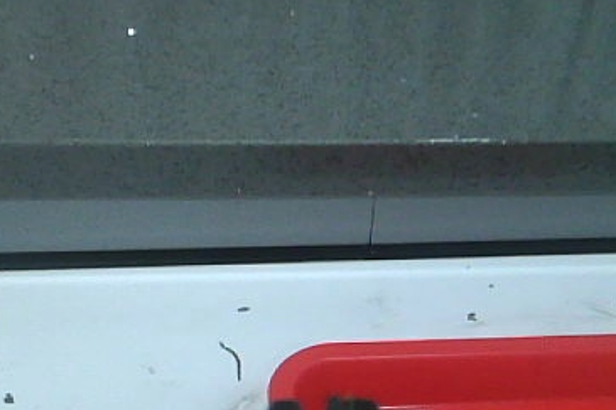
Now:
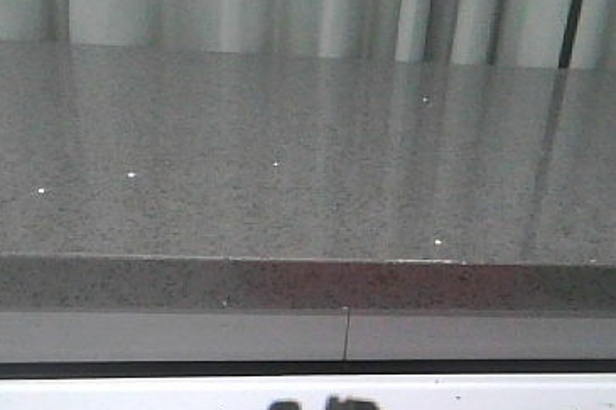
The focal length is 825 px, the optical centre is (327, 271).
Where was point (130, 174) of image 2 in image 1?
[130, 31]
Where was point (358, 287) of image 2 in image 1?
[385, 170]
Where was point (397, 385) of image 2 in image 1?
[426, 272]
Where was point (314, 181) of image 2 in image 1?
[336, 35]
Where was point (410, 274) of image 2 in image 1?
[443, 155]
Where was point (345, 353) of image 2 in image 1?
[371, 237]
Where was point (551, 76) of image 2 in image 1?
out of view
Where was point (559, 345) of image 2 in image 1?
[603, 223]
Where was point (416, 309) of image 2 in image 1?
[448, 191]
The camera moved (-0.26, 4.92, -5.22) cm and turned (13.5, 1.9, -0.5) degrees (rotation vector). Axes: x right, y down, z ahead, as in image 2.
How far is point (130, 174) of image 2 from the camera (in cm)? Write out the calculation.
Same point in image 1: (130, 31)
Lens distortion: small
With the camera's turn undone = (130, 31) rotated by (-13.5, -1.9, 0.5) degrees = (110, 229)
Shift in y = 229 - 174 = 55 px
Pixels from centre = 229 - 271 = -42 px
Depth = (focal length * move down - pixels from centre * move ahead) / shift = (825 * 4.92 - (-42) * (-5.22)) / 55 = (4059 - 219.24) / 55 = 3839.76 / 55 = 69.8 cm
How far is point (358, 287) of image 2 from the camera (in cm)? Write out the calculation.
Same point in image 1: (385, 170)
Lens distortion: small
With the camera's turn undone = (385, 170) rotated by (-13.5, -1.9, 0.5) degrees = (357, 366)
Shift in y = 366 - 287 = 79 px
Pixels from centre = 366 - 271 = 95 px
Depth = (focal length * move down - pixels from centre * move ahead) / shift = (825 * 4.92 - 95 * (-5.22)) / 79 = (4059 - (-495.9)) / 79 = 4554.9 / 79 = 57.7 cm
